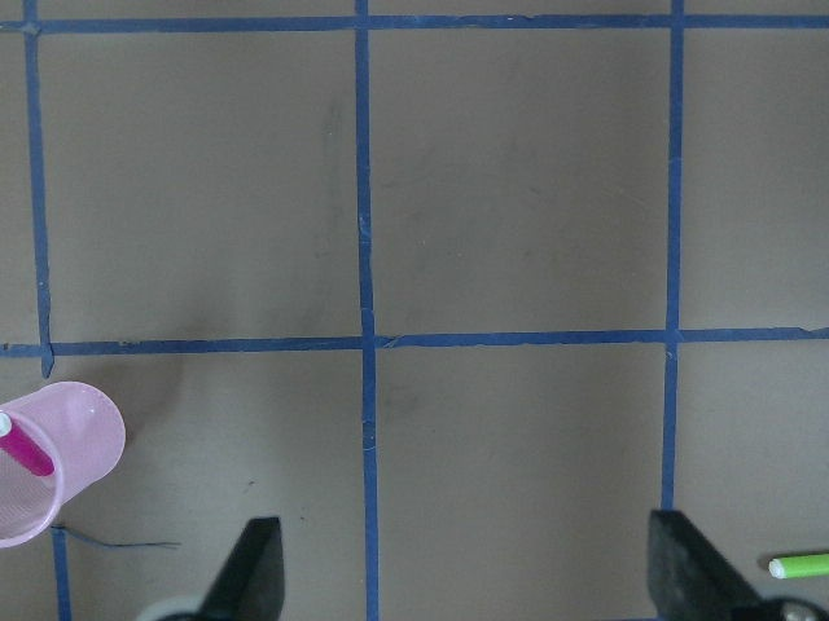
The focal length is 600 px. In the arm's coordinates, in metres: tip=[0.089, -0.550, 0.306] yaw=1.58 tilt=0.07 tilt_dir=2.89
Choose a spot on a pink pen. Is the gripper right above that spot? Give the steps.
Pink pen: at (16, 443)
Going straight down, the gripper lands at: (427, 374)
Offset right in the picture ≈ -0.260 m
Offset up in the picture ≈ -0.025 m
Picture right, in the arm's axes = (cos(yaw), sin(yaw)) = (cos(1.58), sin(1.58)) = (-0.009, 1.000)
Picture up, in the arm's axes = (-sin(yaw), cos(yaw)) = (-1.000, -0.009)
Move = offset right * picture right + offset up * picture up = -0.260 * (-0.009, 1.000) + (-0.025) * (-1.000, -0.009) = (0.027, -0.260) m
Target = tip + move = (0.089, -0.550) + (0.027, -0.260) = (0.116, -0.810) m
Length of the move = sqrt(0.027^2 + (-0.260)^2) = 0.261 m
Lined up (within 0.02 m)? 0.261 >= 0.02, so no
